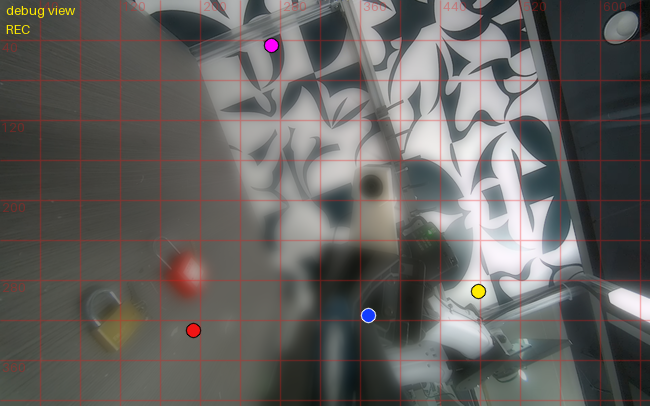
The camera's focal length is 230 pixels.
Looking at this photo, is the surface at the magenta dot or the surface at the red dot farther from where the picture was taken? surface at the magenta dot
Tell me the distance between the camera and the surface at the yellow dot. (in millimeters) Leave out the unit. 751
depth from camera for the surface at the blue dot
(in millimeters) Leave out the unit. 87
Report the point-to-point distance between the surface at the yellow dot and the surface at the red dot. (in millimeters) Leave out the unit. 816
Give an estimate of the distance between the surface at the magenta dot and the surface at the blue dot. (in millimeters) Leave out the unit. 764
